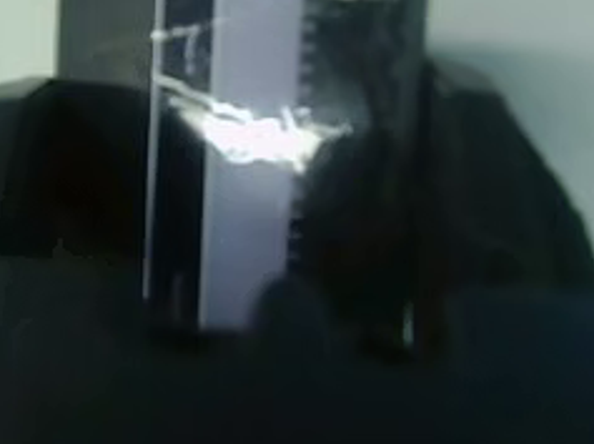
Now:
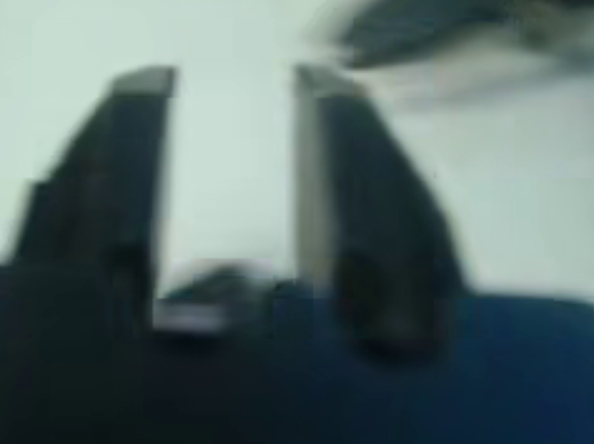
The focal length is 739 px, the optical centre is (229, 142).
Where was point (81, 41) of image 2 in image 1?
out of view
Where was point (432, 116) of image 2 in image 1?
out of view
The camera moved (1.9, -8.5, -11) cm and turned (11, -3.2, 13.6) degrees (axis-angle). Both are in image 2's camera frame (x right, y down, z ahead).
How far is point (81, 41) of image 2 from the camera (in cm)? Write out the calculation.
Same point in image 1: out of view, so can't triangulate
Depth ~ 42.4 cm
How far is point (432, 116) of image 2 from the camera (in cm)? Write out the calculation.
Same point in image 1: out of view, so can't triangulate
Depth ~ 33.1 cm
